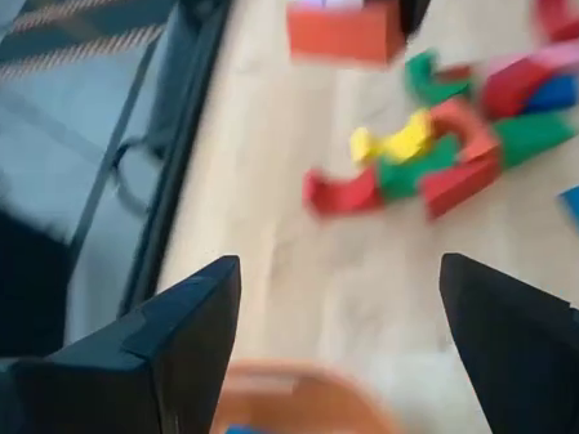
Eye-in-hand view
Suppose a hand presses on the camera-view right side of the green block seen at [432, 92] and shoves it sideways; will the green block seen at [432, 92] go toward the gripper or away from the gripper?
Toward the gripper

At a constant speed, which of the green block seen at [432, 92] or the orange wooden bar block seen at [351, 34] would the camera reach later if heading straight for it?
The green block

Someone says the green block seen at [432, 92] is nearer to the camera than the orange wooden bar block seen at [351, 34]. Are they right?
No

